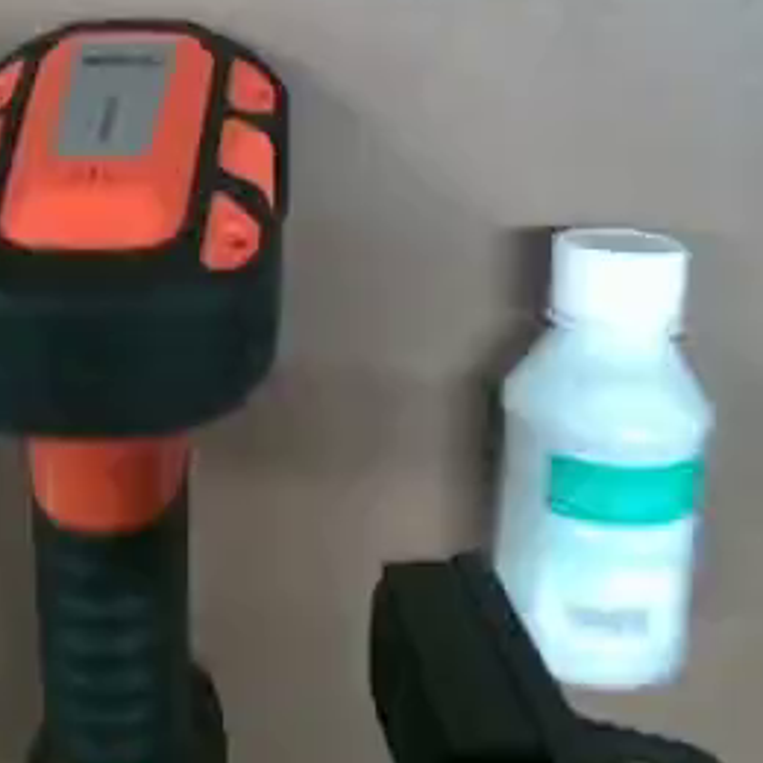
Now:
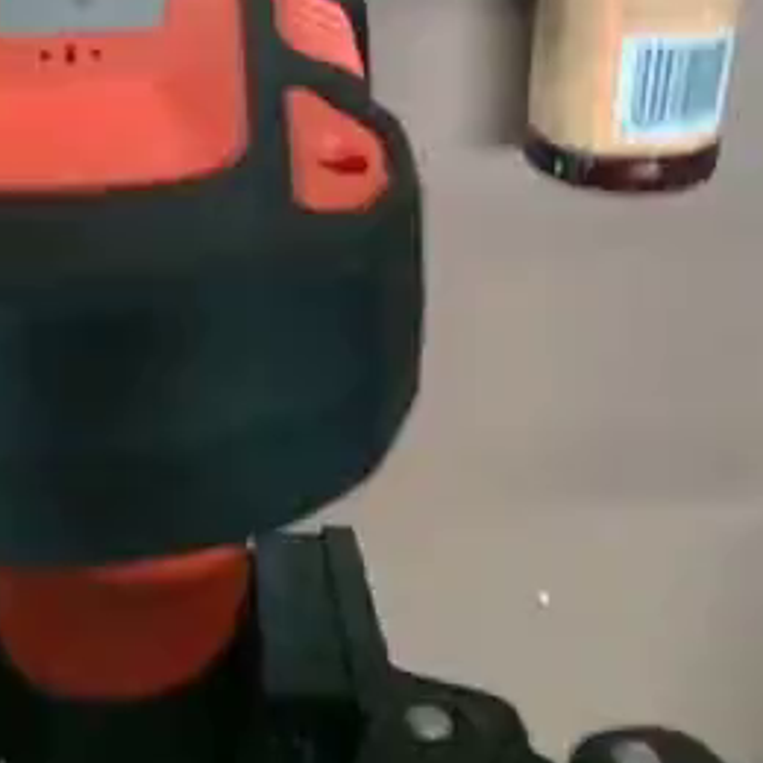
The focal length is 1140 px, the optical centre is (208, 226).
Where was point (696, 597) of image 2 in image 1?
out of view
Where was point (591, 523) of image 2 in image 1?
out of view
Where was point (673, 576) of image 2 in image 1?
out of view
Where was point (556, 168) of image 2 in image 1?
out of view
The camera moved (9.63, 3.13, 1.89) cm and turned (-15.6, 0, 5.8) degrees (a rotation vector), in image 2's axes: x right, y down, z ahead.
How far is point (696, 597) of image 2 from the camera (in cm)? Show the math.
Match in image 1: out of view, so can't triangulate
Depth by eye: about 36.9 cm
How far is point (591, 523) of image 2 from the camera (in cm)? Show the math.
Match in image 1: out of view, so can't triangulate
Depth by eye: about 35.5 cm
